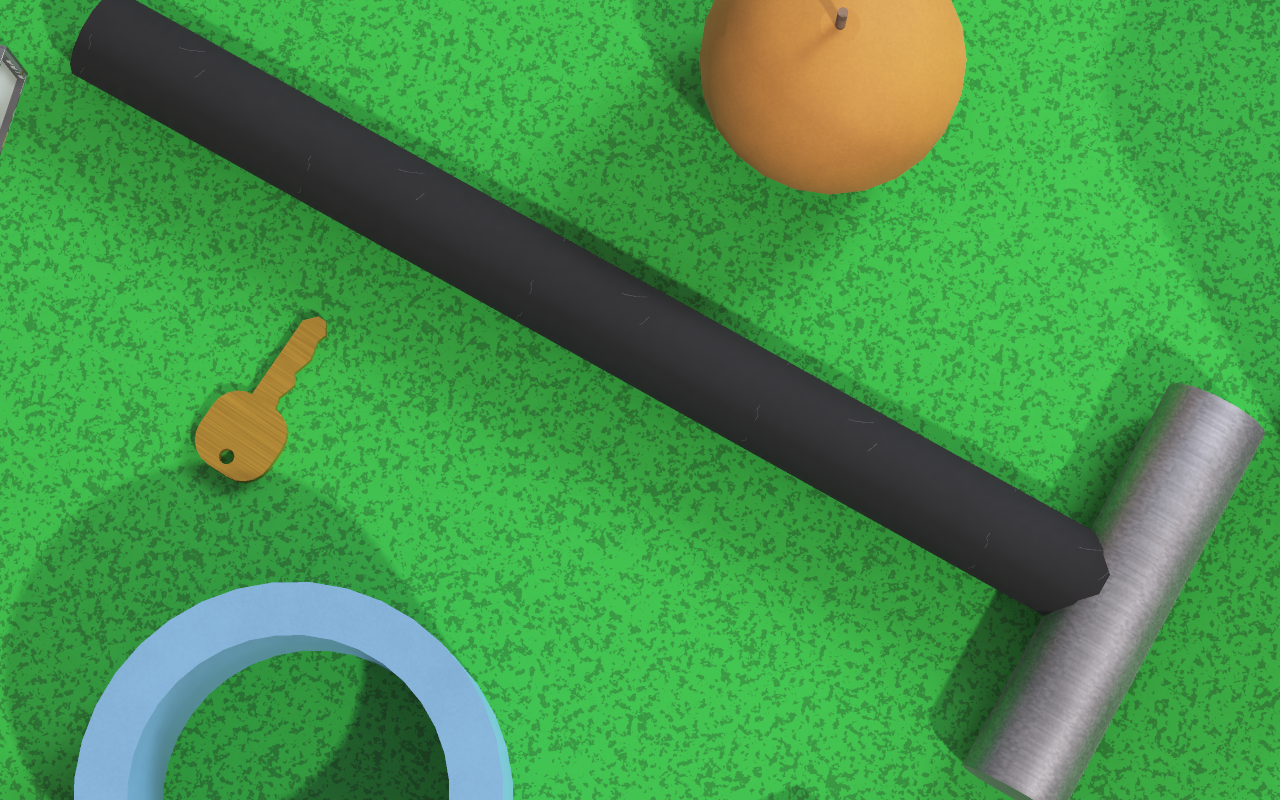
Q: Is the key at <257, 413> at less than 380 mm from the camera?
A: no
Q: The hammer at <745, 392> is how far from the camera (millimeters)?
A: ~694 mm
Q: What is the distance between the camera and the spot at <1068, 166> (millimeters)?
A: ~729 mm
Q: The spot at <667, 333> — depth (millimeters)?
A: ~696 mm
